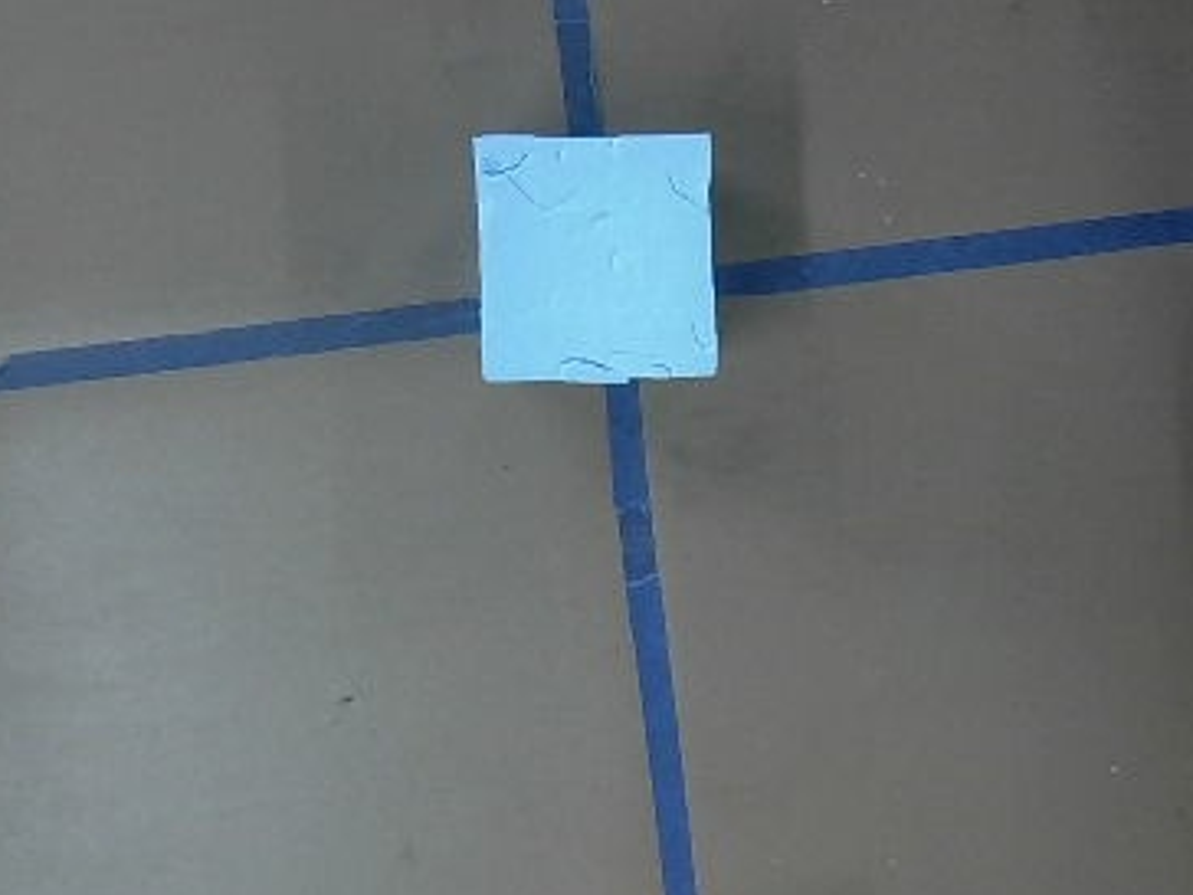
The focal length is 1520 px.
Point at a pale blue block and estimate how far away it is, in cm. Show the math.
Location: (591, 224)
Endpoints: (592, 138), (600, 381)
Apparent span = sqrt((600 - 592)^2 + (381 - 138)^2) = 243 px
Real span: about 5.9 cm
Depth = focal length * real span / apparent span = 1520 * 5.9 / 243 = 36.9 cm
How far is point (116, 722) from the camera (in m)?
0.460
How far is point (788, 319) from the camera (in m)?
0.442
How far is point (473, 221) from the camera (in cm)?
43.5
